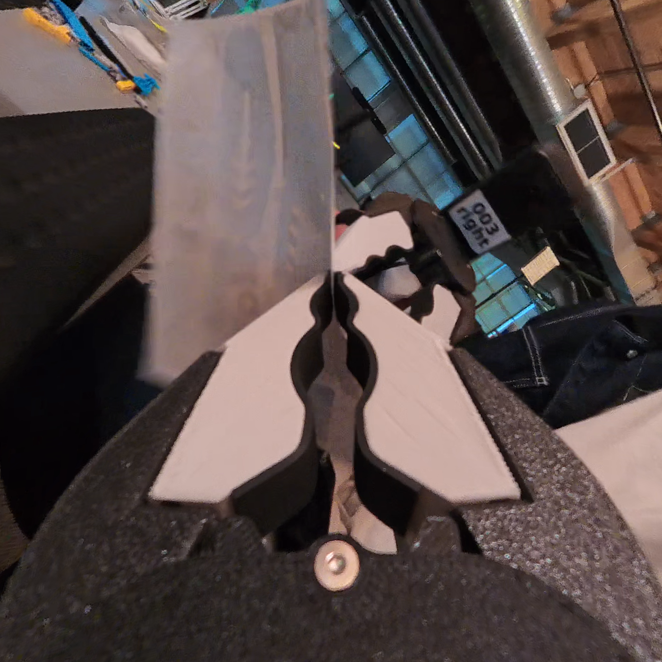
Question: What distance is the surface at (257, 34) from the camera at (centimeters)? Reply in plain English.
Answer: In camera coordinates, the surface at (257, 34) has a depth of 11.7 centimeters.

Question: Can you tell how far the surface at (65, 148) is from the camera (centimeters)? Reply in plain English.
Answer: Seen from the camera, the surface at (65, 148) lies at a depth of 26.1 centimeters.

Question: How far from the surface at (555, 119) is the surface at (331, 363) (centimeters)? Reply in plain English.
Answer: Straight-line distance, the surface at (331, 363) to the surface at (555, 119): 423.4 centimeters.

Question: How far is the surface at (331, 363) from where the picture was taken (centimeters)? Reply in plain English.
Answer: Relative to the camera, the surface at (331, 363) sits at a depth of 14.7 centimeters.

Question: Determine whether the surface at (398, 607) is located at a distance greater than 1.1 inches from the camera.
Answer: yes

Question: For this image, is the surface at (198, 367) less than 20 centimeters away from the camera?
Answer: yes

